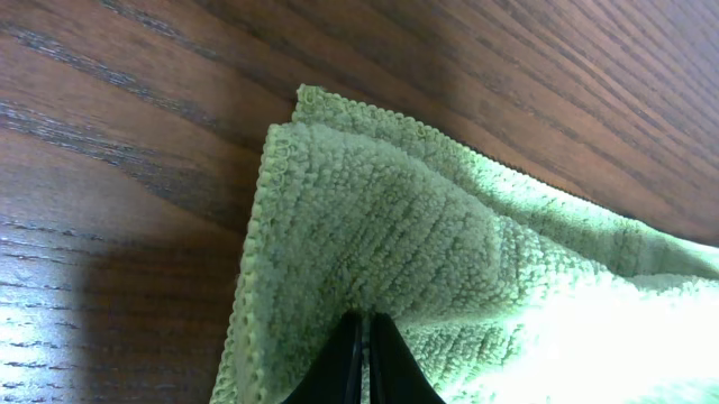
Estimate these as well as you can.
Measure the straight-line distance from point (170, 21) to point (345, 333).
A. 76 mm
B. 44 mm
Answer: A. 76 mm
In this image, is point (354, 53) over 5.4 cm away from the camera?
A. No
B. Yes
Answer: B. Yes
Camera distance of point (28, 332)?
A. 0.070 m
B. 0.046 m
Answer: A. 0.070 m
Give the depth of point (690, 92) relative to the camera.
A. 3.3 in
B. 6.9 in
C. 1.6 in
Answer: B. 6.9 in
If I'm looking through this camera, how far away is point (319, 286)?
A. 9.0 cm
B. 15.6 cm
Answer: A. 9.0 cm
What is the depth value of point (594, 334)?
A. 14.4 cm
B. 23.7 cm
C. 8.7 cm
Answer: A. 14.4 cm
